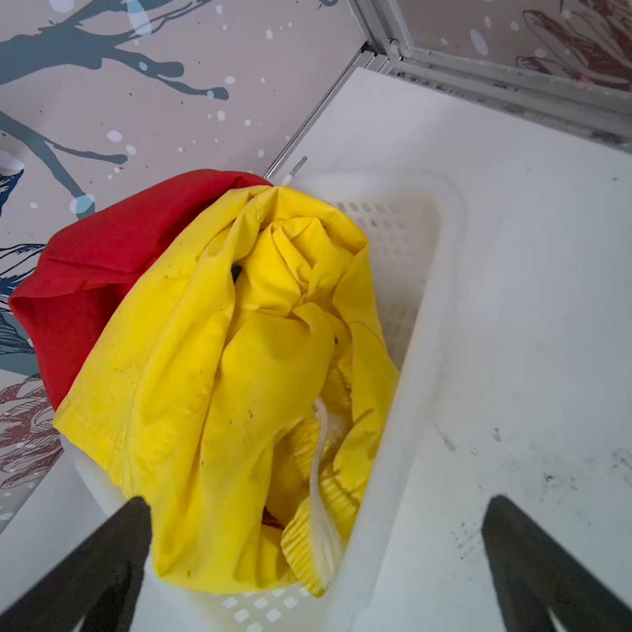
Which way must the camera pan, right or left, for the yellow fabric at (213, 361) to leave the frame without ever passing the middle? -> Right.
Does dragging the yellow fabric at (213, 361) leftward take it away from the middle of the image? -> Yes.
